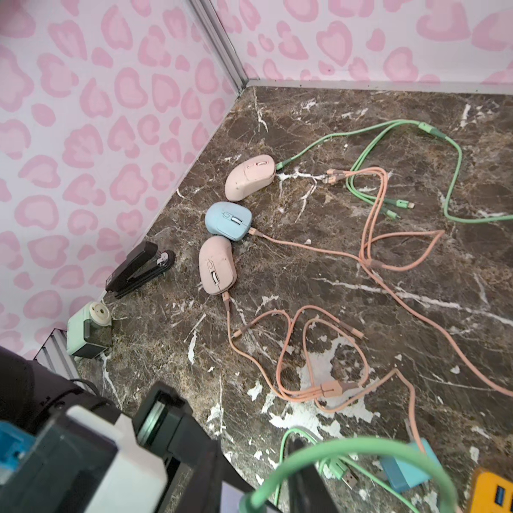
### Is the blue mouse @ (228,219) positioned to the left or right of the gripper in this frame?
From what I can see, left.

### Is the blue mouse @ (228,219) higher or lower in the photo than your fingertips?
The blue mouse @ (228,219) is higher in the photo.

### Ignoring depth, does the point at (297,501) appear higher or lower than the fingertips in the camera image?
The point at (297,501) is lower in the camera image.

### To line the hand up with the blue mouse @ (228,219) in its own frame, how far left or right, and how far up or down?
You'd move 1.8 in left and 3.2 in down.

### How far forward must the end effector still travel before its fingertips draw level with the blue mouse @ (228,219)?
Around 16.2 in forward.

